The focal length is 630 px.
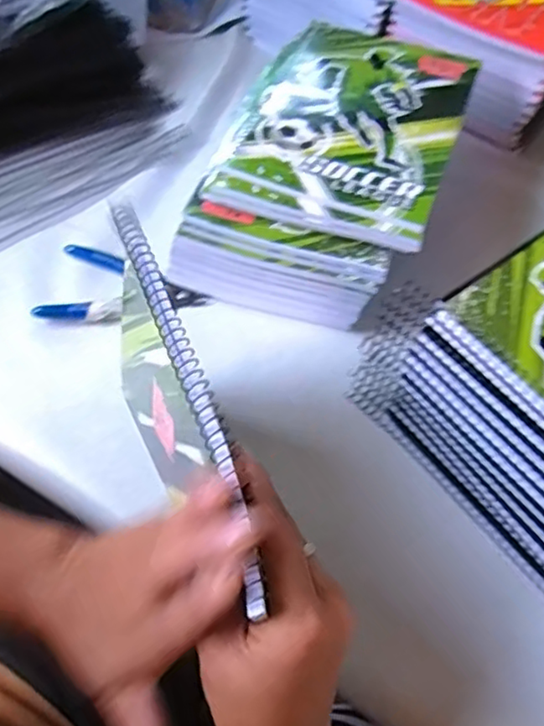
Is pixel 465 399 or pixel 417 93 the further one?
pixel 417 93

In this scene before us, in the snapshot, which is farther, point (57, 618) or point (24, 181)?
point (24, 181)

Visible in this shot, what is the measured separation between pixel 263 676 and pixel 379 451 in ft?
0.668

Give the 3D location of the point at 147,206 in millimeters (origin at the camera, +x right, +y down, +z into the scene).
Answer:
(-105, -133, 535)

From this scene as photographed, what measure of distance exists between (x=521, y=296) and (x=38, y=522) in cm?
29.2

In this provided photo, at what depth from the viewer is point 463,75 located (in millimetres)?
489

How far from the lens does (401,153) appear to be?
17.33 inches

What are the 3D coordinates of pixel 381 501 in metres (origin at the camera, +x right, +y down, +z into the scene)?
(0.072, 0.091, 0.416)

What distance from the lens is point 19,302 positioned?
490 millimetres

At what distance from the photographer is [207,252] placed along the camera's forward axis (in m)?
0.453

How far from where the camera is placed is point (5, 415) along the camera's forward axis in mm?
448

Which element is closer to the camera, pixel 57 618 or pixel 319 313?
pixel 57 618

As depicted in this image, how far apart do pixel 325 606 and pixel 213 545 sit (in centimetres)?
5.5

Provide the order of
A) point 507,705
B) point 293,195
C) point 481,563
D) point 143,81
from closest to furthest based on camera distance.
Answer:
point 507,705 < point 481,563 < point 293,195 < point 143,81

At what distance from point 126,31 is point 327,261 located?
364mm

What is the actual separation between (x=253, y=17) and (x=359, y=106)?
26.1cm

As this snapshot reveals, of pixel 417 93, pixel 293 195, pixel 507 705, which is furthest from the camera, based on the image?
pixel 417 93

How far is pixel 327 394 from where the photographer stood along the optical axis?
447 mm

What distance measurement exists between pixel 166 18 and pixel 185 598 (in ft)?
2.061

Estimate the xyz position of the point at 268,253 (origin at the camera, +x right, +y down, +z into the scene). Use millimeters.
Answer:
(-2, -76, 437)

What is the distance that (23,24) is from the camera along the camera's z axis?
1.642ft

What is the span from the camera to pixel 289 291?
17.90 inches

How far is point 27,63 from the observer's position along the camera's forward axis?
0.567 metres
